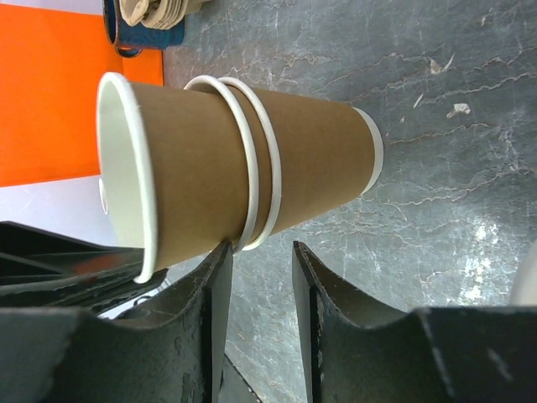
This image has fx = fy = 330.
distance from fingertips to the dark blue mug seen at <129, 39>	34 cm
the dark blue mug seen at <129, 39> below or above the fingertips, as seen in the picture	above
